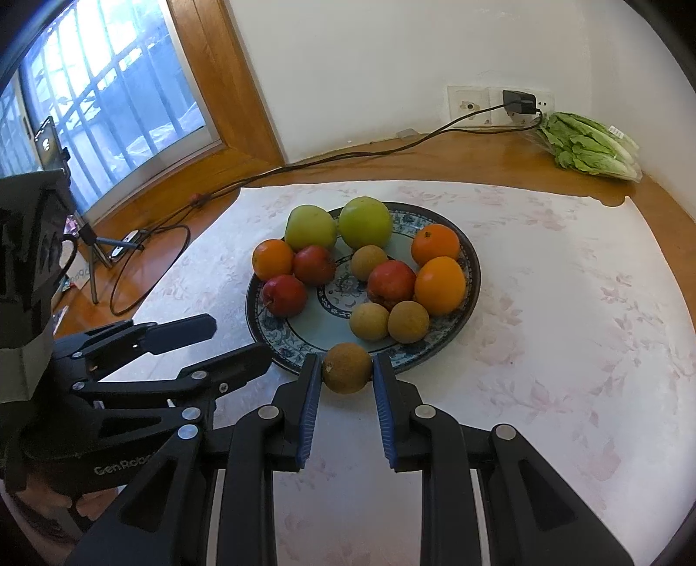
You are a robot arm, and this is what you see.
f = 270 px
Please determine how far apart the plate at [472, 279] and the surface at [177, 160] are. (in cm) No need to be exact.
67 cm.
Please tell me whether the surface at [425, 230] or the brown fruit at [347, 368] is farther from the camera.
The surface at [425, 230].
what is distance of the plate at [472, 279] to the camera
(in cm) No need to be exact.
16 cm.
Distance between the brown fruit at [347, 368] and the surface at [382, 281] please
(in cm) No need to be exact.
7 cm.
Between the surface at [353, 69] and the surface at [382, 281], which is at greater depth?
The surface at [353, 69].
